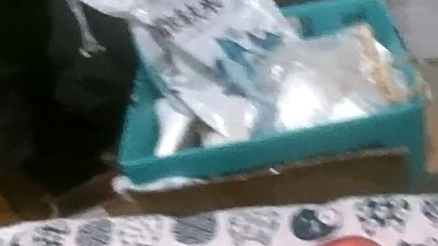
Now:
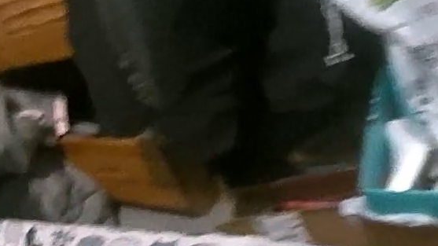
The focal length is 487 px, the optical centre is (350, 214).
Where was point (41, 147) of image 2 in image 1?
out of view
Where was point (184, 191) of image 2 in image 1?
[16, 212]
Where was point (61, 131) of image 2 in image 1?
out of view
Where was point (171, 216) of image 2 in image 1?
hidden
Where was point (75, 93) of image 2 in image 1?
out of view
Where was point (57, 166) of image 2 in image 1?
out of view
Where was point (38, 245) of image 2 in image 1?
out of view
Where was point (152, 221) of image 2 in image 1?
out of view
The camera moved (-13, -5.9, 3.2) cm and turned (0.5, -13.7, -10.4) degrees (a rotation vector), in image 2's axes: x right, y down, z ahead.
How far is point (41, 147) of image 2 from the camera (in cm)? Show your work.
Match in image 1: out of view, so can't triangulate
Depth: about 91.4 cm
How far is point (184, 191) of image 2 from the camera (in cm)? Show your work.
Match in image 1: (16, 212)
Lens distortion: too large to triangulate
Depth: about 95.4 cm
